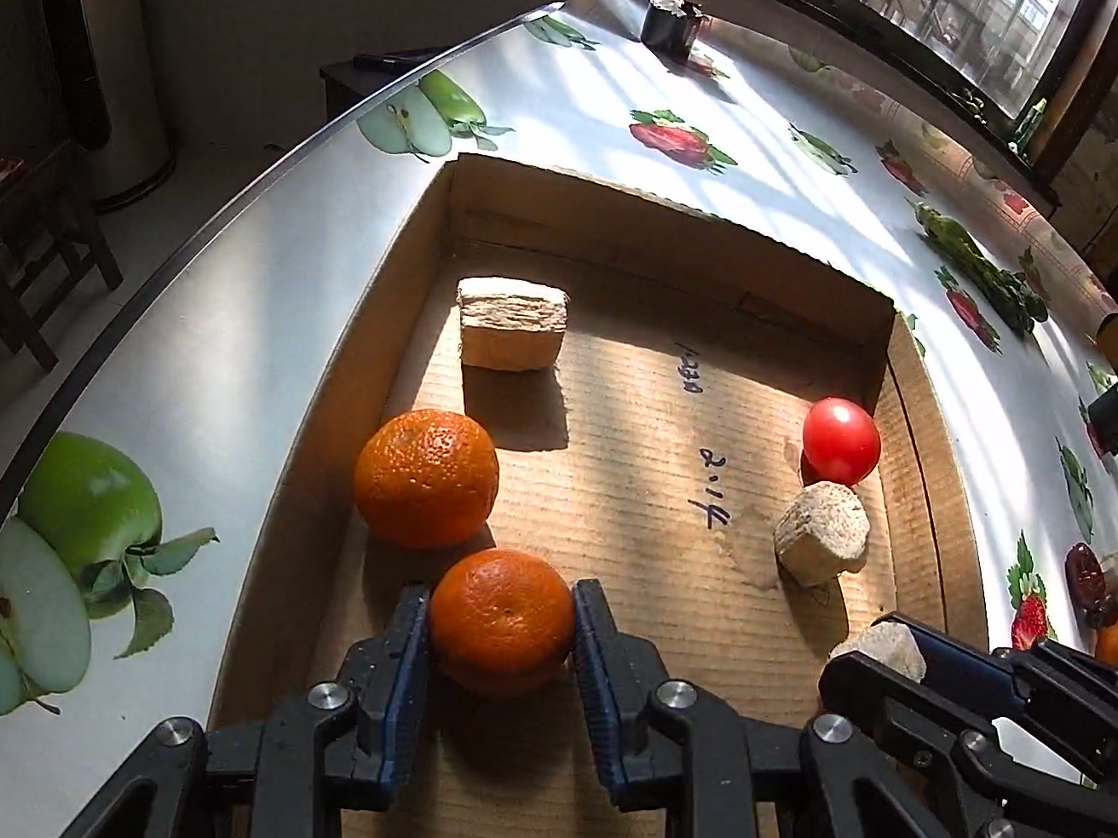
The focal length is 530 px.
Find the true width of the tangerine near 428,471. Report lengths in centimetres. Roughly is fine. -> Looks like 3 centimetres.
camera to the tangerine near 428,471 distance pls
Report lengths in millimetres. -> I'd estimate 116 millimetres.
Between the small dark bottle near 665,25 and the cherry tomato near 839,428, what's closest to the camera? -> It's the cherry tomato.
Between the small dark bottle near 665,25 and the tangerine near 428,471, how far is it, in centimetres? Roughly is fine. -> My estimate is 54 centimetres.
